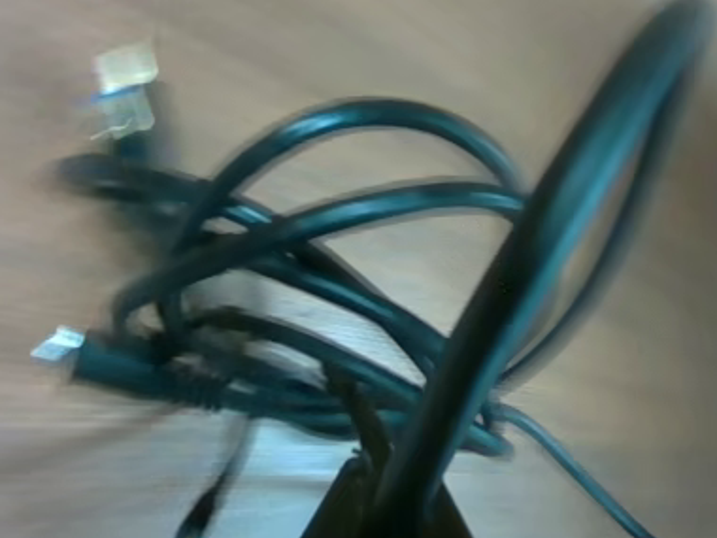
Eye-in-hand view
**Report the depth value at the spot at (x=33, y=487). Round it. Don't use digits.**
twenty-one centimetres

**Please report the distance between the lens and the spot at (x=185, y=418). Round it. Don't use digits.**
twenty-four centimetres

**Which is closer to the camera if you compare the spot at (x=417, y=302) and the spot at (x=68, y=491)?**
the spot at (x=68, y=491)

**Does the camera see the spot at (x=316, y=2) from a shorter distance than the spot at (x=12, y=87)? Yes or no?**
no

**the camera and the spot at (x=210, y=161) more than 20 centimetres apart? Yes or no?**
yes

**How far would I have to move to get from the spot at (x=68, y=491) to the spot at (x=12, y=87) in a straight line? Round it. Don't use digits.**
fourteen centimetres

